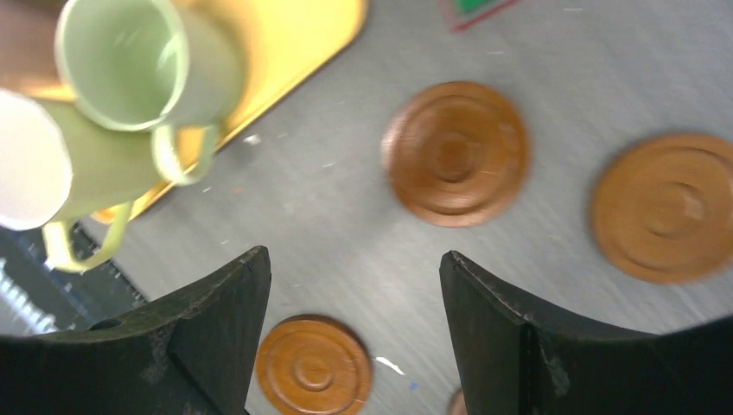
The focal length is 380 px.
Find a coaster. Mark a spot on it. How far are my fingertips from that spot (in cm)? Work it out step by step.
Where the fingertips would meet: pixel (354, 257), depth ≈ 14.9 cm
Coaster: pixel (663, 196), depth ≈ 26.6 cm
Ahead = object depth - fingertip depth = 26.6 - 14.9 = 11.7 cm
Right of the fingertips ≈ 22.0 cm
Down from the fingertips ≈ -2.9 cm
Straight-line distance = √(ahead² + right² + down²) = √(11.7² + 22.0² + (-2.9)²) = 25.1 cm
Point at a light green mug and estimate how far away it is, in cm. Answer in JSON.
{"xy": [149, 60], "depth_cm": 30.0}
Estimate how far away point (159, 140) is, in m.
0.239
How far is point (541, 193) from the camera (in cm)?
28.7
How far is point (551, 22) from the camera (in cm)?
26.3
